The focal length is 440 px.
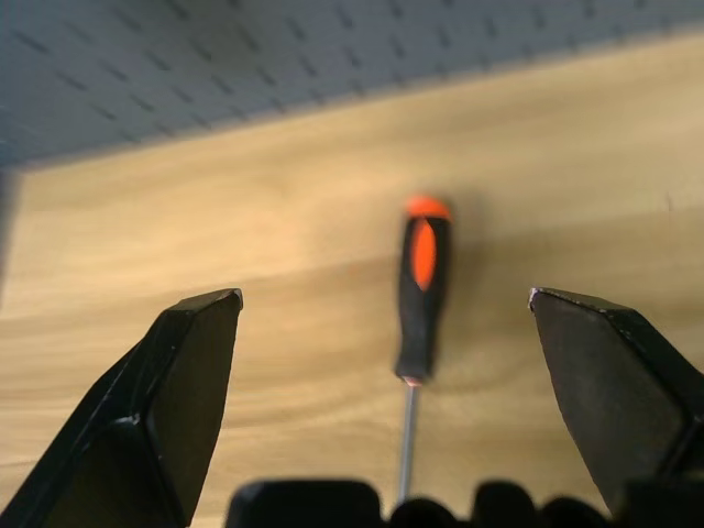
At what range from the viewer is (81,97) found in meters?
0.238

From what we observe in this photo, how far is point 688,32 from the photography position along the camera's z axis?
0.743 feet

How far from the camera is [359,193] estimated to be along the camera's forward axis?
0.232 meters

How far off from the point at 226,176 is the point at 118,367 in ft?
0.656

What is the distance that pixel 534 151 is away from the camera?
221mm

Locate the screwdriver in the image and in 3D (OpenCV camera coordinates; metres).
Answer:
(419, 319), at (0.030, 0.023, 0.190)

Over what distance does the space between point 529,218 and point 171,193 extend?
200mm

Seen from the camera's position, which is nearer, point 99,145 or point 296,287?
point 296,287

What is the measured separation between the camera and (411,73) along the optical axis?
24.1 cm

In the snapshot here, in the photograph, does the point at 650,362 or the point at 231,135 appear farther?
the point at 231,135

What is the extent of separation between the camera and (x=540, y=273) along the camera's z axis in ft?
0.661

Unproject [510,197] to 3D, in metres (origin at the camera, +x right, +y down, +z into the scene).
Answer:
(0.080, -0.035, 0.215)

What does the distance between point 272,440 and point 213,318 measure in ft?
0.436

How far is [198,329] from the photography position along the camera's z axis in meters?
0.079

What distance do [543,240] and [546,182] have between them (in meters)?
0.031

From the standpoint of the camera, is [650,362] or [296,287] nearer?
[650,362]

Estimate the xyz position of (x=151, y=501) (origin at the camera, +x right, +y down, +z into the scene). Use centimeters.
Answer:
(-3.1, 3.6, 6.6)

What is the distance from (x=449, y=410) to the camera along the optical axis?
191 millimetres
